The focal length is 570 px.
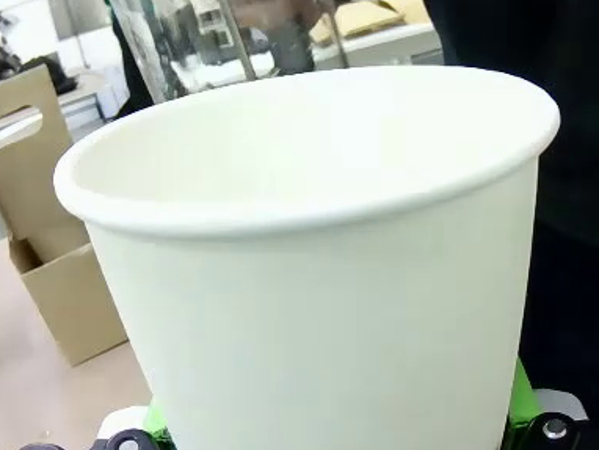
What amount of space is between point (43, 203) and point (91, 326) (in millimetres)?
121

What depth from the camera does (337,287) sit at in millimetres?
73

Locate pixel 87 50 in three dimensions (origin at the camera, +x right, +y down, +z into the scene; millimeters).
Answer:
(-2262, -1831, 5598)

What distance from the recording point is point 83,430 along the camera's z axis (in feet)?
1.181

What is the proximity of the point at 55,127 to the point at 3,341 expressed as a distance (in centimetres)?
20.9

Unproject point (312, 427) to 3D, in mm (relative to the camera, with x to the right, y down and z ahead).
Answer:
(2, 32, 86)

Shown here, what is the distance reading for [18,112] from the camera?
447 millimetres

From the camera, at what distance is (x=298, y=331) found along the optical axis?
7.6 cm

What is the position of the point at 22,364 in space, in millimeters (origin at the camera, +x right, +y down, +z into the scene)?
(-240, 123, 449)

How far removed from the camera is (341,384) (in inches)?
3.20

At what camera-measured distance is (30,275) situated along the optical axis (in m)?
0.397

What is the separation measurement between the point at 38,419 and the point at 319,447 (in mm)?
367

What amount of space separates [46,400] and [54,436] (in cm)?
4.5

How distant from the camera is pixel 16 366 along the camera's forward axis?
0.449m

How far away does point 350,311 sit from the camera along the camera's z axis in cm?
7.5

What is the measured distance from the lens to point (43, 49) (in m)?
5.474
